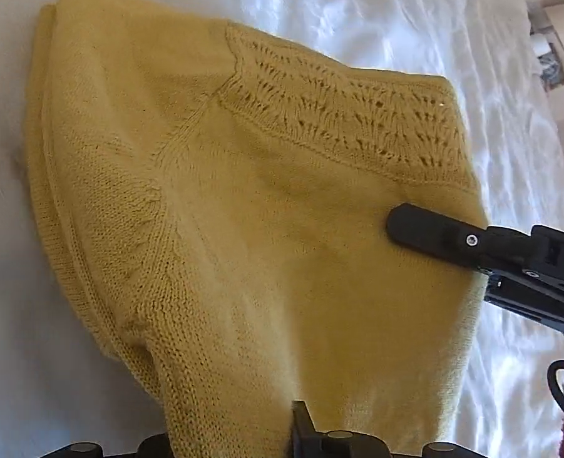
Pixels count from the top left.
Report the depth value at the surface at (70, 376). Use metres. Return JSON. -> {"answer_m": 0.142}
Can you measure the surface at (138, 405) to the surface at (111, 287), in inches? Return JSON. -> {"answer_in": 2.8}
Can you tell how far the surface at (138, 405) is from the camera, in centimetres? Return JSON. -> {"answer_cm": 15.8}
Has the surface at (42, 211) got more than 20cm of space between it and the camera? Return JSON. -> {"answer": false}
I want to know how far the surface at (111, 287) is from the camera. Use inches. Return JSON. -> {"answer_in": 4.4}
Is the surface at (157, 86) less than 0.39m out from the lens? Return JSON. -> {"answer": true}
